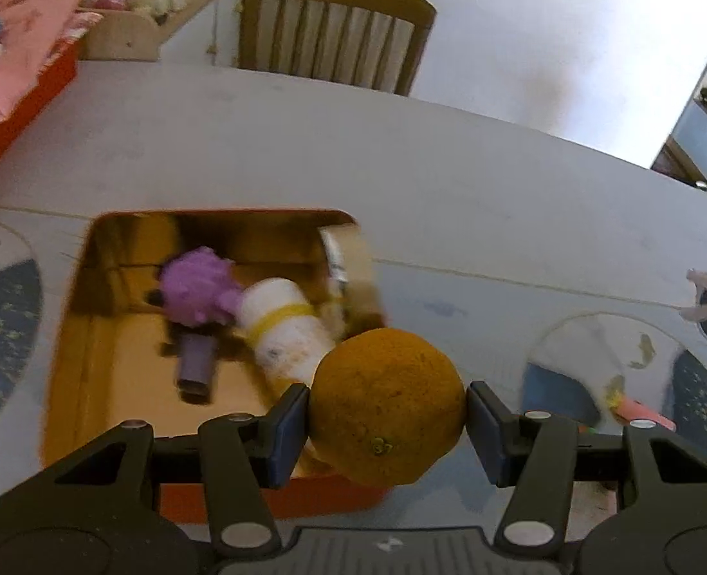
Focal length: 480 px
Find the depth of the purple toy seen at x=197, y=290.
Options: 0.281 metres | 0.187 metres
0.281 metres

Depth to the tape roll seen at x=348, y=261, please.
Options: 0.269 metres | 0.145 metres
0.269 metres

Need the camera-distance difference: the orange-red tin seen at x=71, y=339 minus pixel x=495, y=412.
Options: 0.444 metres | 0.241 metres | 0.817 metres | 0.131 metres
0.131 metres

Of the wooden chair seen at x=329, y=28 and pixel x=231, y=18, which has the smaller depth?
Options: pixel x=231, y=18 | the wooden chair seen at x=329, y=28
pixel x=231, y=18

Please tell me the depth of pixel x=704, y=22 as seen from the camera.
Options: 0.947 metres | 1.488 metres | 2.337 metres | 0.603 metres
0.947 metres

